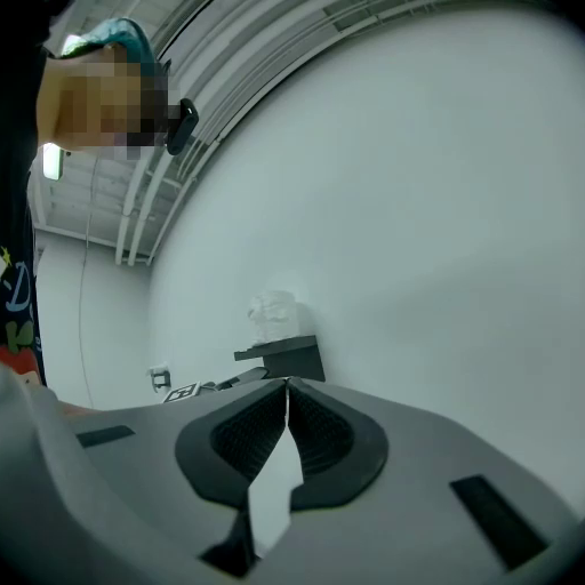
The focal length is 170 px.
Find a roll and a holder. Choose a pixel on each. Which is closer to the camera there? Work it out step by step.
Roll: at (273, 307), depth: about 33.0 cm
Holder: at (290, 357), depth: about 37.9 cm
Compare the depths: 33.0 < 37.9
Closer: roll
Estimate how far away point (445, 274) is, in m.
0.223
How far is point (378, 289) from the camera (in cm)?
29.2
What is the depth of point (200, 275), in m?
0.801
